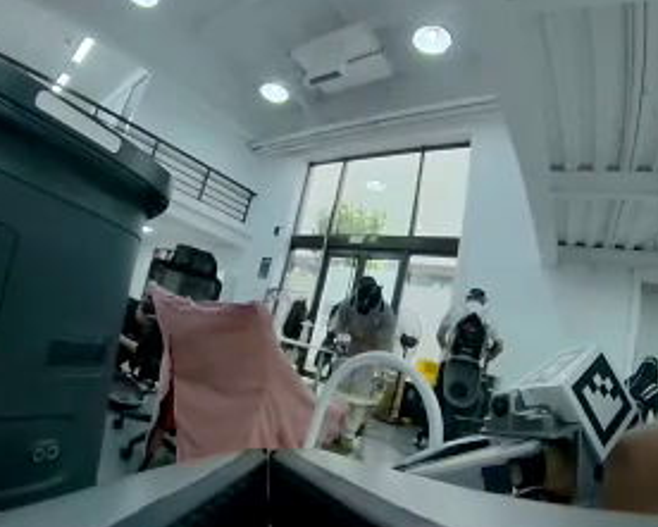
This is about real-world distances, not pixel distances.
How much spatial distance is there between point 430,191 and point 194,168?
14.118 feet

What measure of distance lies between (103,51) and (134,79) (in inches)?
28.57

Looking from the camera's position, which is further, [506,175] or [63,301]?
[506,175]

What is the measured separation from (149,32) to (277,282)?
5.080m

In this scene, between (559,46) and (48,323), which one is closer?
(48,323)

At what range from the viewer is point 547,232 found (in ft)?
12.284

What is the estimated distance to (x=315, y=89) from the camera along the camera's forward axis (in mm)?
5905

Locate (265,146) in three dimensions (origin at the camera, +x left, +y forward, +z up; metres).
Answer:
(1.305, 7.467, 2.531)

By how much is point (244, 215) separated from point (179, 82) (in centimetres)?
316.5

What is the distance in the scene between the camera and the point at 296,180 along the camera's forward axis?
756.7 cm

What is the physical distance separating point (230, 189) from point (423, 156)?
3.878 meters

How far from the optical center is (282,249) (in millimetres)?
7271

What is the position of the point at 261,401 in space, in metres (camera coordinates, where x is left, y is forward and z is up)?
(0.187, 0.979, -0.400)

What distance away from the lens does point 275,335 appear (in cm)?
98.1

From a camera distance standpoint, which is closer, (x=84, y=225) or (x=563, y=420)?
(x=563, y=420)

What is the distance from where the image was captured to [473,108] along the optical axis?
207.19 inches

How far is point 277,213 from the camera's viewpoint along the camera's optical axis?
24.790 ft

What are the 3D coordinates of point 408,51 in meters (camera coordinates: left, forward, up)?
(-1.191, 4.701, 2.945)

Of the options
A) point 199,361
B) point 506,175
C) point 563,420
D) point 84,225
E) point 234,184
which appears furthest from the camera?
point 234,184

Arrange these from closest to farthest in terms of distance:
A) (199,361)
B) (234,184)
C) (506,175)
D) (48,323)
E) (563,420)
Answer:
(563,420) < (48,323) < (199,361) < (506,175) < (234,184)

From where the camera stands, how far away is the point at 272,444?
103.8 cm

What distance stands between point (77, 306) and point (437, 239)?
5.663 metres

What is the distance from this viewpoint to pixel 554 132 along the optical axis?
2509mm
